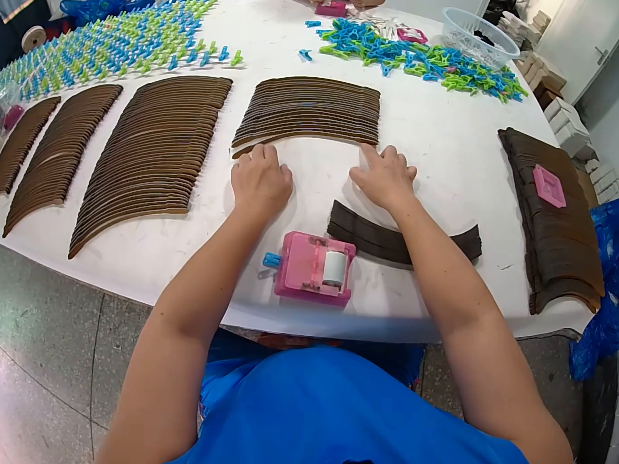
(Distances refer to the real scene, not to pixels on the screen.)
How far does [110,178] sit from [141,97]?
252 millimetres

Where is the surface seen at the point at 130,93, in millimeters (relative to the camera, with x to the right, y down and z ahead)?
(-488, -367, 571)

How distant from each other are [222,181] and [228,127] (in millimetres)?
132

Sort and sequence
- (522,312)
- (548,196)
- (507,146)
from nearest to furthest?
(522,312), (548,196), (507,146)

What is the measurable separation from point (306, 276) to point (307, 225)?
10.7 cm

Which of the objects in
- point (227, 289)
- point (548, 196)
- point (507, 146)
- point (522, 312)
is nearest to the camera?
point (227, 289)

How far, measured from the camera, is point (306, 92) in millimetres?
583

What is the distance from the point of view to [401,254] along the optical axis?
46.2 centimetres

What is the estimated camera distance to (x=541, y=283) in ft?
1.35

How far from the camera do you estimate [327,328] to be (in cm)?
46.4

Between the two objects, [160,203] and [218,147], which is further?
[218,147]

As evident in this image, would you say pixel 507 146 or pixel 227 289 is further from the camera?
pixel 507 146

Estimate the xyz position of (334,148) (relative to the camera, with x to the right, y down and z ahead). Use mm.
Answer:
(50, -169, 545)

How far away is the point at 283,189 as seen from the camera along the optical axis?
46.1 cm

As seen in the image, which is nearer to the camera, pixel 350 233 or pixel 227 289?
pixel 227 289

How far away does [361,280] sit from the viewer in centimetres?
44.9

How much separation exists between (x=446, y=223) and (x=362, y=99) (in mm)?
340

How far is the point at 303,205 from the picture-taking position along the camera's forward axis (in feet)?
1.63

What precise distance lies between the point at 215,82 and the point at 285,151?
28.4 cm

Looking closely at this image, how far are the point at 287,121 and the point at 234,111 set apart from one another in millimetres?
128

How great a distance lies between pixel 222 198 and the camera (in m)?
0.48

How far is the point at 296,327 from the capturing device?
469mm

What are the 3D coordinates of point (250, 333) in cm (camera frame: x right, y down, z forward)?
(-23.3, 40.1, 103.2)
